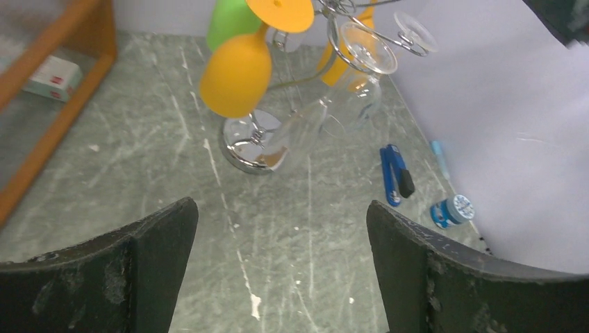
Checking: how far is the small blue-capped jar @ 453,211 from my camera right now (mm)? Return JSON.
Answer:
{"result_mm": 661}
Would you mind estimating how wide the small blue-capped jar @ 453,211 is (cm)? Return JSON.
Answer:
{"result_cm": 6}
